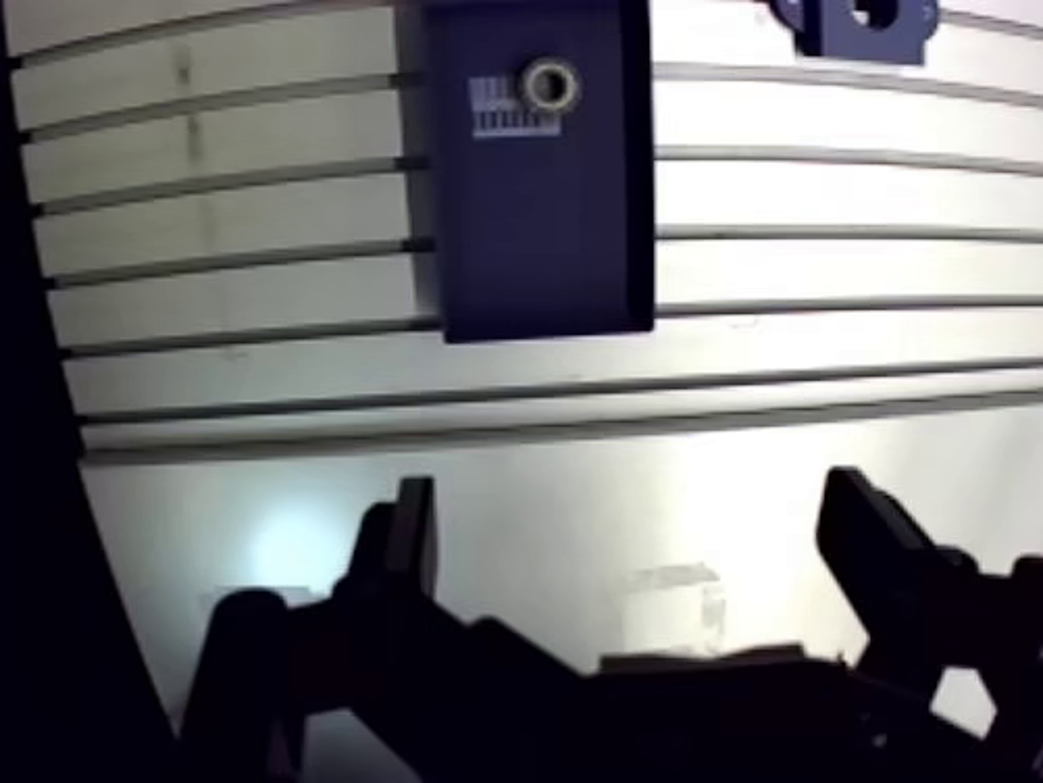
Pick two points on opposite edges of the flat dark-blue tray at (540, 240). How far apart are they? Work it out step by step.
True size ≈ 12.7 cm
Edges: (432, 172), (652, 165)
Size in pixels = √((652 - 432)² + (172 - 165)²) = 220 px
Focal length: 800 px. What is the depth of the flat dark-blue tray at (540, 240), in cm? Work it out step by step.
Depth = focal length · true size / size in pixels = 800 · 12.7 / 220 = 46.2 cm
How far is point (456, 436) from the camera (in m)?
0.520
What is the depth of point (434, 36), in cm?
41.5
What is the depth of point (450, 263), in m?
0.471
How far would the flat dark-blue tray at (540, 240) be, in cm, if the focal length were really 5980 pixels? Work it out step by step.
Depth = focal length · true size / size in pixels = 5980 · 12.7 / 220 = 345.2 cm
